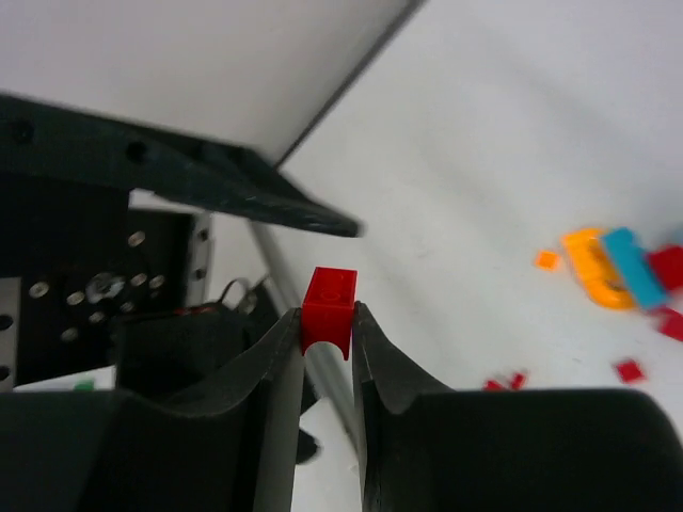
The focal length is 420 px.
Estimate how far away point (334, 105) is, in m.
0.62
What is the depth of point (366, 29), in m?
0.65
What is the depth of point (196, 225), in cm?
20.5
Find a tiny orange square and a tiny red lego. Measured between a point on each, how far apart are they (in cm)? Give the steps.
Tiny orange square: at (546, 260), depth ≈ 38.6 cm
Tiny red lego: at (331, 296), depth ≈ 13.9 cm
Gap in the image plane ≈ 19.1 cm
Depth gap = 38.6 − 13.9 = 24.7 cm
Straight-line distance = √(gap in the image plane² + depth gap²) = √(19.1² + 24.7²) = 31.2 cm
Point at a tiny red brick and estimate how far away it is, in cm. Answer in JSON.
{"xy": [630, 370], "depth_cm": 33.2}
